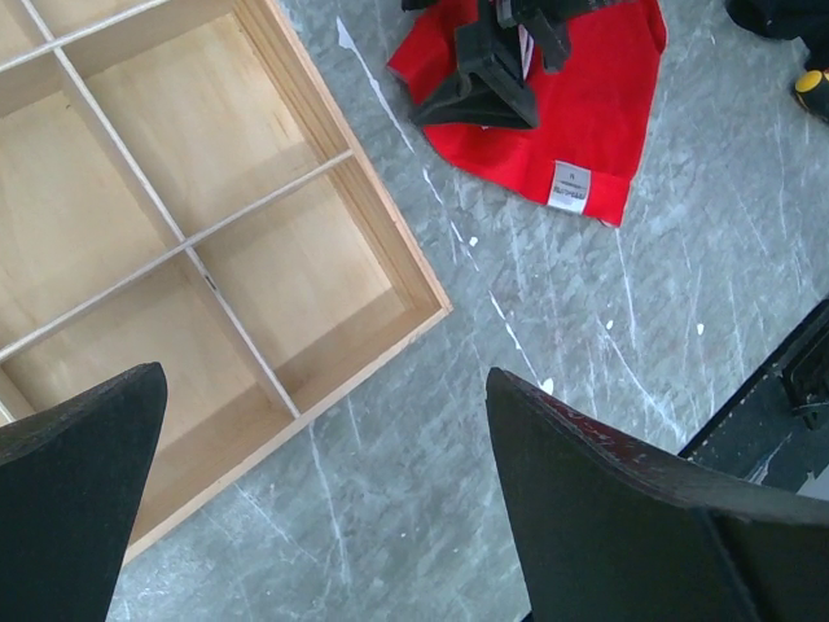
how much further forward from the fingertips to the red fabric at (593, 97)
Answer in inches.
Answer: Roughly 12.5 inches.
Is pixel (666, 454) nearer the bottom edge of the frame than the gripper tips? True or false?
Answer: True.
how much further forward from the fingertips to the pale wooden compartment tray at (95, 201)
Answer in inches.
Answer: Roughly 6.3 inches.
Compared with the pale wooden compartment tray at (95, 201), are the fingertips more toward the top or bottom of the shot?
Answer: The fingertips are closer to the bottom edge than the pale wooden compartment tray at (95, 201).
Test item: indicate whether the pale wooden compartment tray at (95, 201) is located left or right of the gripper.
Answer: Left, judging by the image.
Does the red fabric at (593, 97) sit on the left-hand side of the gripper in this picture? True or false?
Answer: False
